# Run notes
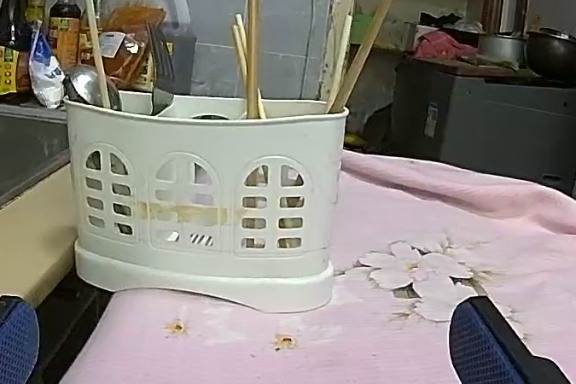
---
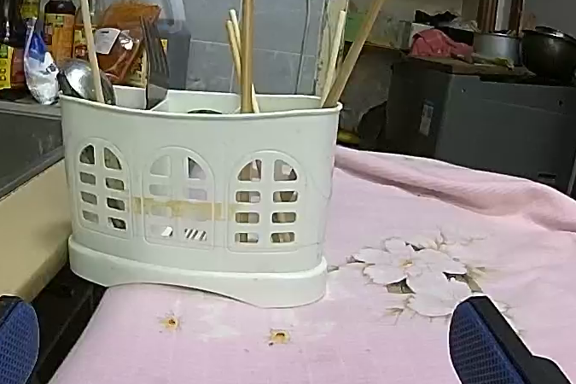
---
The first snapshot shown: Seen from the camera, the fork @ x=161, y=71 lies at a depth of 916mm.
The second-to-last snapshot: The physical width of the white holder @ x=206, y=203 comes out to 175mm.
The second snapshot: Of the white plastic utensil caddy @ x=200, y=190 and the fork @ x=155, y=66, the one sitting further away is the fork.
